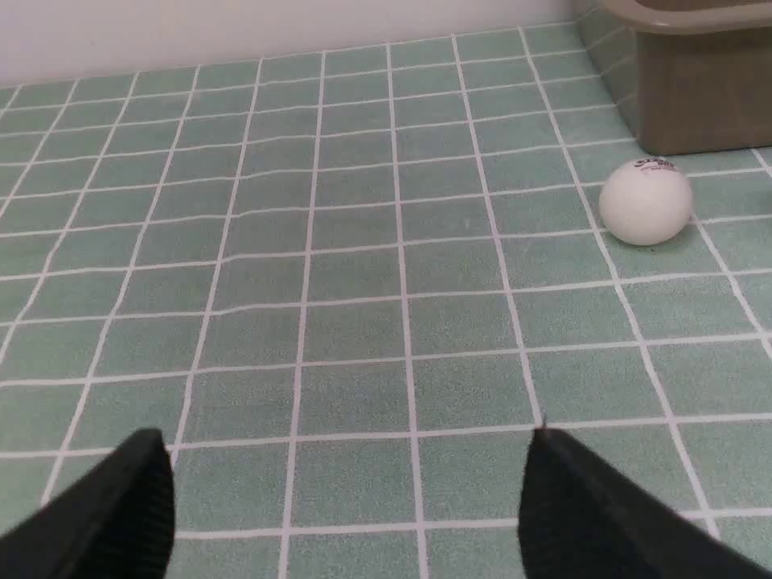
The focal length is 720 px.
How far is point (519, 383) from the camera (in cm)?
29.7
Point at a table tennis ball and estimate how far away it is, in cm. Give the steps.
Pixel: (645, 194)
Endpoints: (646, 158), (646, 244)
Apparent size = 244 - 158 = 86 px
Physical size ~ 3.9 cm
Distance from the camera = focal length * physical size / apparent size = 720 * 3.9 / 86 = 32.7 cm
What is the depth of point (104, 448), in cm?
30.0
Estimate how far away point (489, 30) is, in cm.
54.3
